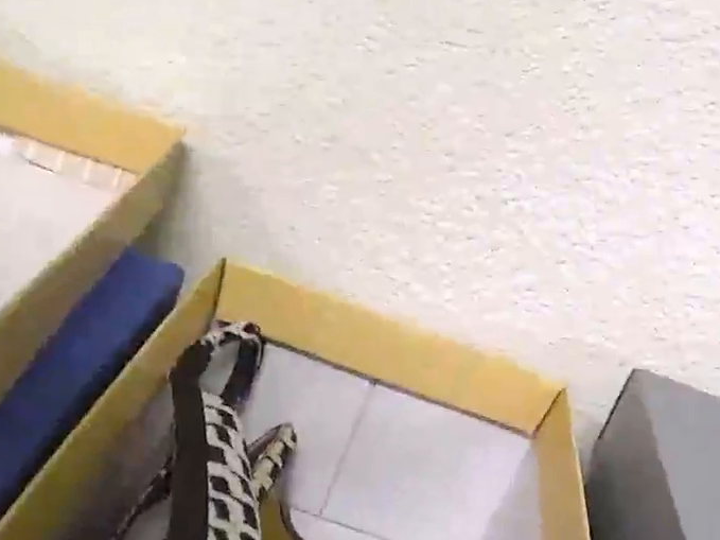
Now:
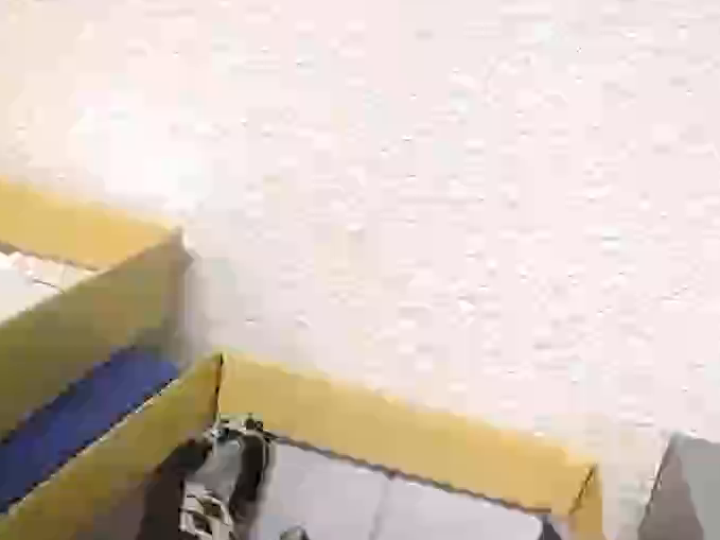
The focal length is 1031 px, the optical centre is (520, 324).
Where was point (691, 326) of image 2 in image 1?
[657, 264]
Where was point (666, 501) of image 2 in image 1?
[626, 429]
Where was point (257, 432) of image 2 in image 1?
[254, 335]
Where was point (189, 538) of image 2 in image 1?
[216, 452]
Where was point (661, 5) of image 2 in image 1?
out of view
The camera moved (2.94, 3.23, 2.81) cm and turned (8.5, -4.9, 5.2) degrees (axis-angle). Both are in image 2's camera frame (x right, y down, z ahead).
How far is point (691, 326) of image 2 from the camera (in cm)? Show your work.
Match in image 1: (657, 264)
Lens distortion: small
Corrected for the turn = (657, 264) rotated by (-8.5, 4.9, -5.2) degrees = (749, 401)
Disparity in y = 401 − 326 = 75 px
Pixels from centre = 401 − 324 = 77 px
Depth = (focal length × move down − pixels from centre × move ahead) ÷ disparity = (1031 × 3.23 − 77 × 2.81) ÷ 75 = (3330.13 − 216.37) ÷ 75 = 3113.76 ÷ 75 = 41.5 cm
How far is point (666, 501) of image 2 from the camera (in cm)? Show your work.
Match in image 1: (626, 429)
Lens distortion: small
Corrected for the turn = (626, 429) rotated by (-8.5, 4.9, -5.2) degrees = (737, 575)
Disparity in y = 575 − 501 = 74 px
Pixels from centre = 575 − 324 = 251 px
Depth = (focal length × move down − pixels from centre × move ahead) ÷ disparity = (1031 × 3.23 − 251 × 2.81) ÷ 74 = (3330.13 − 705.31) ÷ 74 = 2624.82 ÷ 74 = 35.5 cm
